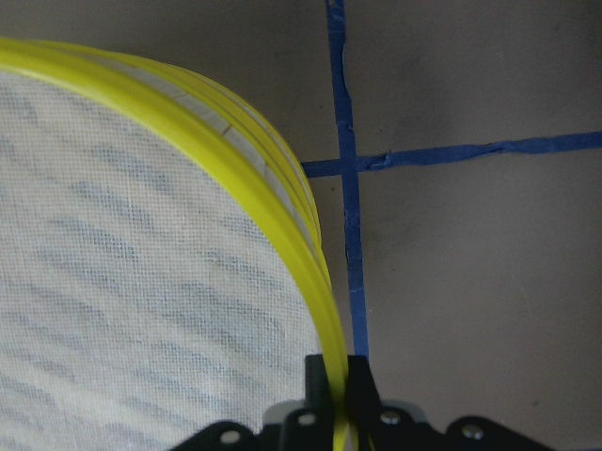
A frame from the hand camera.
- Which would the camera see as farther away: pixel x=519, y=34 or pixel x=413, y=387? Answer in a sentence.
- Of pixel x=519, y=34 and pixel x=413, y=387, the more distant from the viewpoint is pixel x=413, y=387.
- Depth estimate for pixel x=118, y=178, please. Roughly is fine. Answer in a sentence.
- The estimated depth of pixel x=118, y=178 from the camera is 15 cm.
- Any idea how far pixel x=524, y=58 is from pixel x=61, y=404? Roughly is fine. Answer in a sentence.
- The distance separating pixel x=524, y=58 and pixel x=61, y=404 is roughly 29 cm.
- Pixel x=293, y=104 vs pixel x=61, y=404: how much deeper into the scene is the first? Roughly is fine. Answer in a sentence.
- From the camera, pixel x=293, y=104 is more distant than pixel x=61, y=404 by 9 cm.
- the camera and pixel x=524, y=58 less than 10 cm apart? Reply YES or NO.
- NO.
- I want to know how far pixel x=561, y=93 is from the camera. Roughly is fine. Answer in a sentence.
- The distance from the camera to pixel x=561, y=93 is 26 cm.
